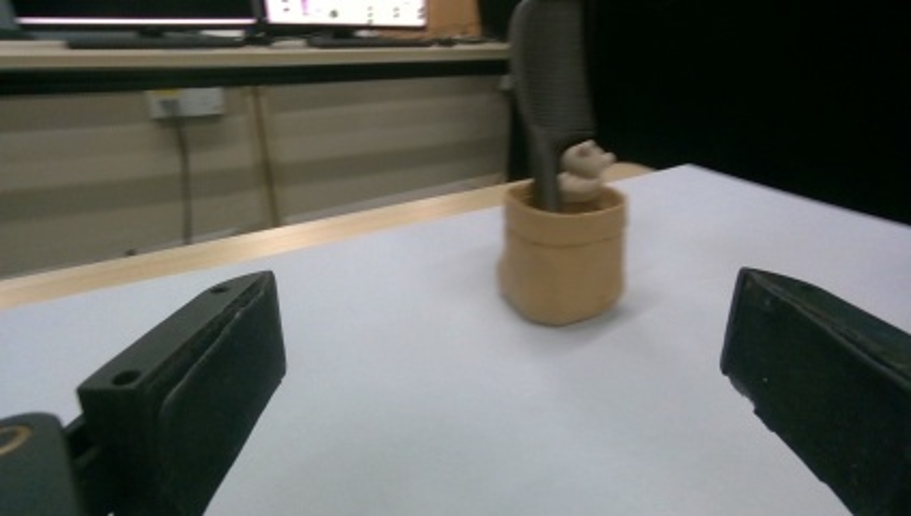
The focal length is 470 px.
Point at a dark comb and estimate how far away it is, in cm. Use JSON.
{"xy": [548, 89], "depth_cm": 30.5}
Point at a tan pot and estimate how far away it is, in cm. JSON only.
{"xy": [564, 267], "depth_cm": 27.7}
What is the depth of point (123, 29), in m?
1.402
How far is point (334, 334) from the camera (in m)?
0.287
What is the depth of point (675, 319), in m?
0.312
